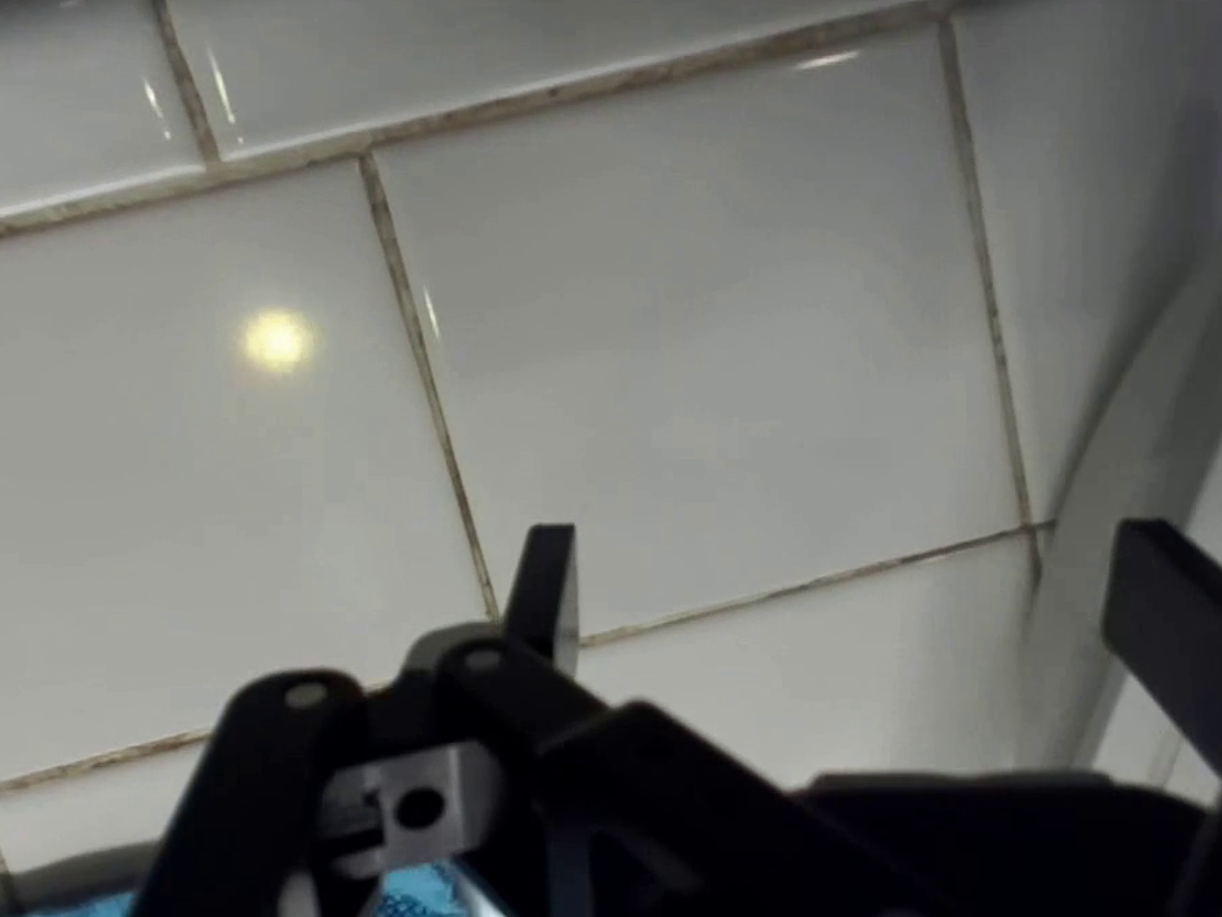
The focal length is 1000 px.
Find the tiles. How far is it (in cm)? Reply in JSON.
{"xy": [706, 330], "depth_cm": 19.8}
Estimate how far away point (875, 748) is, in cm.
21.7
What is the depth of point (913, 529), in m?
0.209
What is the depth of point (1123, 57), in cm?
19.3
